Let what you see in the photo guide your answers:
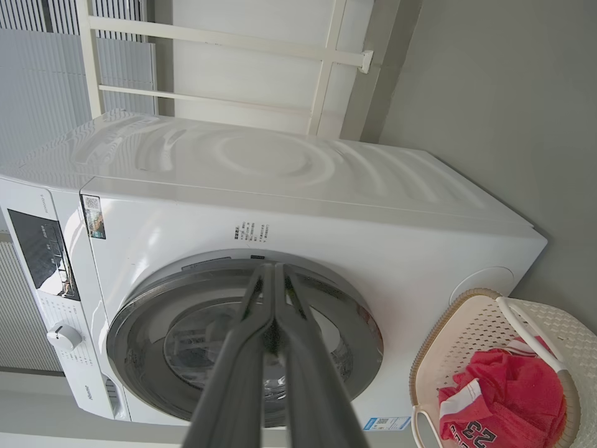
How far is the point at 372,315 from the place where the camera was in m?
0.511

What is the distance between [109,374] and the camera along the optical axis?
556 mm

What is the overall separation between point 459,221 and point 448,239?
0.046 metres

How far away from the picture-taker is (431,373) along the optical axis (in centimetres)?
59.4

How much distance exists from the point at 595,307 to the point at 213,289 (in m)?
0.540

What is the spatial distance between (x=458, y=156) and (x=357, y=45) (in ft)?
2.545

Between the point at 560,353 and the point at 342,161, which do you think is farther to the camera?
the point at 342,161

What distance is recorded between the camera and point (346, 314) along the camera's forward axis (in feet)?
1.588

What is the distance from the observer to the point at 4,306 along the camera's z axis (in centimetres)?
166.4

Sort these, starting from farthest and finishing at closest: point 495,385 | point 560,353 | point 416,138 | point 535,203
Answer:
point 416,138 > point 535,203 > point 495,385 > point 560,353

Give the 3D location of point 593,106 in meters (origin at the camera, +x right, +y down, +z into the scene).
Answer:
(0.432, -0.173, 0.491)

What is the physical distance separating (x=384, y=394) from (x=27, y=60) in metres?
1.744

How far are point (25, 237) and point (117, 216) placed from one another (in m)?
0.154

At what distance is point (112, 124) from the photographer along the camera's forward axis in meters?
0.643

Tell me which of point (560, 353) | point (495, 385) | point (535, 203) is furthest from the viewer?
point (535, 203)

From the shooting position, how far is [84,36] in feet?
3.408

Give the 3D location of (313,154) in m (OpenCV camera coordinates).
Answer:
(0.029, -0.153, 0.702)

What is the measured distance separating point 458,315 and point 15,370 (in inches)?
109.70

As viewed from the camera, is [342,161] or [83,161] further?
[342,161]

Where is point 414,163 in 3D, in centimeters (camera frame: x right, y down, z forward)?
(27.1, -14.1, 77.6)

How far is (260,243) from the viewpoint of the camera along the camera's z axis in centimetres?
44.2

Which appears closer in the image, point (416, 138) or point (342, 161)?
point (342, 161)

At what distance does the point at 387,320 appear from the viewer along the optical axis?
55.1cm
